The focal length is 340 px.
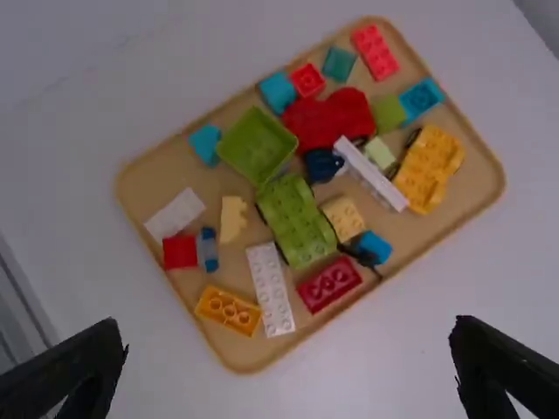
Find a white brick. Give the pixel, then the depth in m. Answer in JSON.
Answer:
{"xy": [271, 289], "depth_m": 0.361}

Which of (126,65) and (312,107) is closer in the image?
(312,107)

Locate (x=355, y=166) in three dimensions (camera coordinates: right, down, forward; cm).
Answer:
(7.1, -4.8, 35.0)

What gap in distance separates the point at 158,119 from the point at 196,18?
13.5 centimetres

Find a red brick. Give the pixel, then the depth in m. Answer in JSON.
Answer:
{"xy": [328, 284], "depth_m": 0.356}

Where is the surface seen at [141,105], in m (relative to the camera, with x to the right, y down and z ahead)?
(-0.170, -0.126, 0.396)

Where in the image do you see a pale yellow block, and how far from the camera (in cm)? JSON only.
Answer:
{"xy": [343, 218], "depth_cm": 36.4}

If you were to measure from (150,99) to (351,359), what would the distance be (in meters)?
0.372

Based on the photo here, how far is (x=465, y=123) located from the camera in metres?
0.394

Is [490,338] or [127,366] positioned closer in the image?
[490,338]

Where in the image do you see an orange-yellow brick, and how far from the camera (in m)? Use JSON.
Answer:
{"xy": [228, 312], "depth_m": 0.349}

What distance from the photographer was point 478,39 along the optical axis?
417 mm

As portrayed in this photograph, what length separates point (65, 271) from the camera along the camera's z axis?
1.213 ft

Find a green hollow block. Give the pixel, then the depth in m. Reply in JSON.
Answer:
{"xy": [258, 146], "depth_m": 0.358}

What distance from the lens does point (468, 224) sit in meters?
0.388

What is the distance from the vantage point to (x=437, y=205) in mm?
363

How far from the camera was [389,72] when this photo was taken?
1.295 ft

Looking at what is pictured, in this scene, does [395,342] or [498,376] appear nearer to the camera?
[498,376]

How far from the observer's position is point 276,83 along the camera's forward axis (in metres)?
0.370

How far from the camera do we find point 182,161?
0.386 meters

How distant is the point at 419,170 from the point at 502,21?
9.30 inches

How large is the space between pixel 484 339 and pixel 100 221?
392mm
